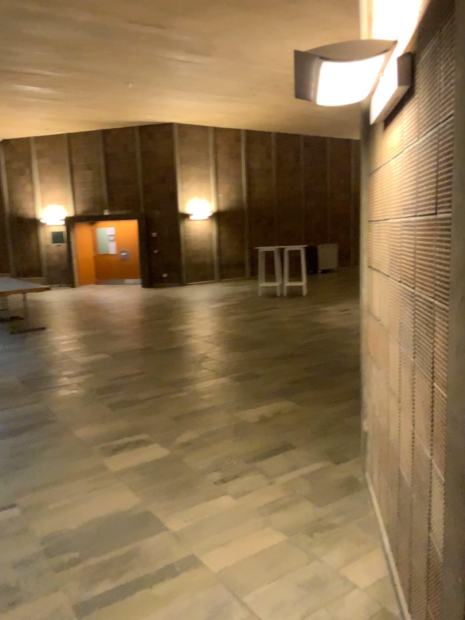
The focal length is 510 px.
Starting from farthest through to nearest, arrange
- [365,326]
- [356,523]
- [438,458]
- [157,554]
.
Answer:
[365,326], [356,523], [157,554], [438,458]

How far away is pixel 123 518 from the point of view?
282cm

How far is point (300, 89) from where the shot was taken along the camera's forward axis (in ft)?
6.84

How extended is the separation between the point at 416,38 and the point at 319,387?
145 inches

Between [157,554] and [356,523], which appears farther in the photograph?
[356,523]

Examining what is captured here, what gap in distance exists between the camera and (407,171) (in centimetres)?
181

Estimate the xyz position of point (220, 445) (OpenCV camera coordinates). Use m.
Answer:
(-0.09, 1.00, 3.72)

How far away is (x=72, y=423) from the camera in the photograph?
4.25 metres

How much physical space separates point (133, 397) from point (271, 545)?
2.60 m

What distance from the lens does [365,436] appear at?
305 cm

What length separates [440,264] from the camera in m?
1.39

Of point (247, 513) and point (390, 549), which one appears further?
point (247, 513)

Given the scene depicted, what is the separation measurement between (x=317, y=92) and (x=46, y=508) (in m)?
2.63

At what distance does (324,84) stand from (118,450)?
282 cm

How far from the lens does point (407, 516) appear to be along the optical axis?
74.4 inches

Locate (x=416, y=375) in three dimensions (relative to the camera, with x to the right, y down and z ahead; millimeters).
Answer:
(613, 225, 1716)

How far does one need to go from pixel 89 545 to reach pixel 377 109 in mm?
2467

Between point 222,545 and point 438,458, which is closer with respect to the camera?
point 438,458

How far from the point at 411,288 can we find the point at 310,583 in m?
1.39

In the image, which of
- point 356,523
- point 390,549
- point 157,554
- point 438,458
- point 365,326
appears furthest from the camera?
point 365,326

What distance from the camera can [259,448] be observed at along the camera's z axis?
366cm

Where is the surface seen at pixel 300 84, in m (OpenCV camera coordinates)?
(0.27, -0.90, 2.06)

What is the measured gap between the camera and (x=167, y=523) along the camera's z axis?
2.76 meters
